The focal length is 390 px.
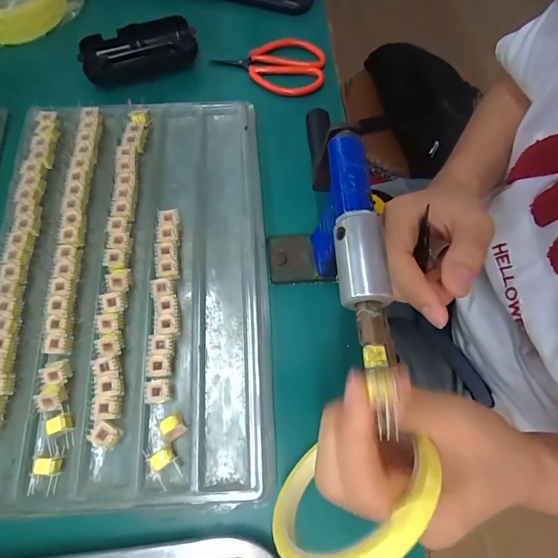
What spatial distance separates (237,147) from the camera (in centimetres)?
34.2

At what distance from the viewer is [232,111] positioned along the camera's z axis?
353 mm

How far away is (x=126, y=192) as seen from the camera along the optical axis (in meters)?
0.31

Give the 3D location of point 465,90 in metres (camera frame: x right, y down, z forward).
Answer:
(0.350, -0.359, 0.743)

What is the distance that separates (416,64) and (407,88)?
0.05 meters

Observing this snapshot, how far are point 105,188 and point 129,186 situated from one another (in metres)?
0.04

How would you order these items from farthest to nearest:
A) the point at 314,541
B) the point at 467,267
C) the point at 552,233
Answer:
1. the point at 552,233
2. the point at 314,541
3. the point at 467,267

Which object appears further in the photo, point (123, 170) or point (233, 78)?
point (233, 78)

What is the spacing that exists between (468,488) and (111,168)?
1.134 ft

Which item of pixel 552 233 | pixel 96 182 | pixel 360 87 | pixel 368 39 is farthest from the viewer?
pixel 368 39

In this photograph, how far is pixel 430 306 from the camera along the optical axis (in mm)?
228

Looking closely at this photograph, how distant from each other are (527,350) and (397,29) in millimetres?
1065

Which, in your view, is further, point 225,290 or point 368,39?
point 368,39

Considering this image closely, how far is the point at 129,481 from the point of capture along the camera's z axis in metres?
0.26

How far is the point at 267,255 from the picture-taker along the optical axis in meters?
0.32

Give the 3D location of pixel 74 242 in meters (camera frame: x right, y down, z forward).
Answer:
(-0.158, -0.028, 0.291)

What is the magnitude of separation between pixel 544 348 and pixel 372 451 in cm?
22.0

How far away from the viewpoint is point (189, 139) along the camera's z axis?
0.35 m

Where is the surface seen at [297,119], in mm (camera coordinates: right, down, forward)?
(18, -164, 393)

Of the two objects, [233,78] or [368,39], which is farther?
[368,39]

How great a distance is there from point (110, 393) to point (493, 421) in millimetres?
227

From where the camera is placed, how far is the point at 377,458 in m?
0.17

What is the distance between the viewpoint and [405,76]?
70.9cm
